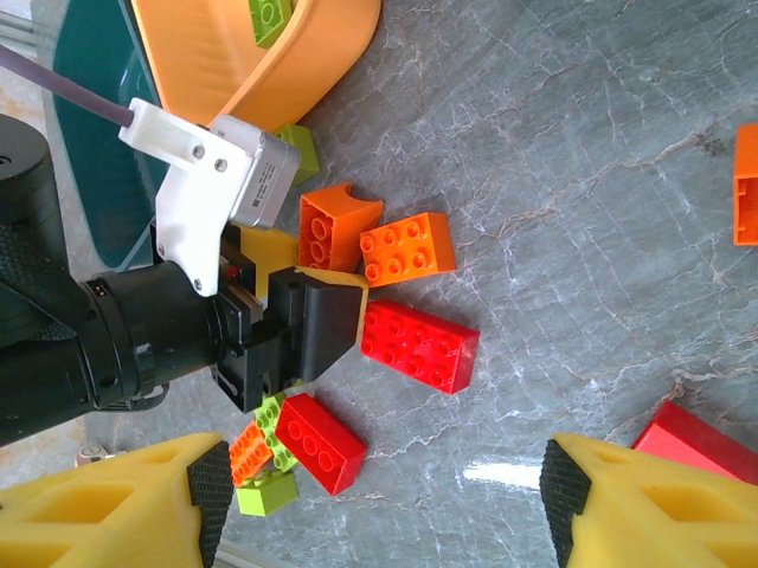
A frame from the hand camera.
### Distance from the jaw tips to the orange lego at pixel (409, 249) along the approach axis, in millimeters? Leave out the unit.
159

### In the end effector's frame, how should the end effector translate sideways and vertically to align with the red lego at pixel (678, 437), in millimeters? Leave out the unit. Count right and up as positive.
[104, -49]

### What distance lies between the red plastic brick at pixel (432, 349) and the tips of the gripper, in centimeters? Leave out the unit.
14.9

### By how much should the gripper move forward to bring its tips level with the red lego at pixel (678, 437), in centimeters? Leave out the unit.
5.4

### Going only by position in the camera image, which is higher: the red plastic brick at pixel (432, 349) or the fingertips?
The red plastic brick at pixel (432, 349)

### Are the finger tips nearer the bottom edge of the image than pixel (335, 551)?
No

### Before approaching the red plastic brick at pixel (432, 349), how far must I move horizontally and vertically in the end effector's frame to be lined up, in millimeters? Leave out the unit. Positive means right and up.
[25, -65]

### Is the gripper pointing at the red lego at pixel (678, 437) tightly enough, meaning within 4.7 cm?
No

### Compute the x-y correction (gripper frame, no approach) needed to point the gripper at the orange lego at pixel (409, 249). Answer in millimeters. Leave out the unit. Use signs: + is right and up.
[13, -20]

